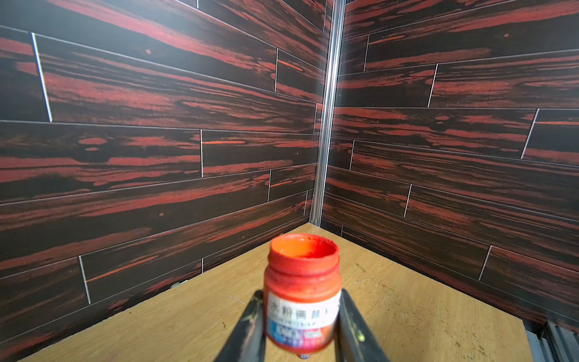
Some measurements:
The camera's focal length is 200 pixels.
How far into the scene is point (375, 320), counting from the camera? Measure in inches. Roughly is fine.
19 inches or so.
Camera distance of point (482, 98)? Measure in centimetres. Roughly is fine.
Roughly 52 centimetres from the viewpoint.
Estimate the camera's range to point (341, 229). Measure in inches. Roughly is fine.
It's 34 inches away.
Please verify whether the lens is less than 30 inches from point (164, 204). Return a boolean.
True
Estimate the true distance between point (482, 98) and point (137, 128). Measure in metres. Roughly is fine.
It comes to 0.80 metres.
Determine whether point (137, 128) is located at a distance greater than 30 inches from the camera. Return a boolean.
False
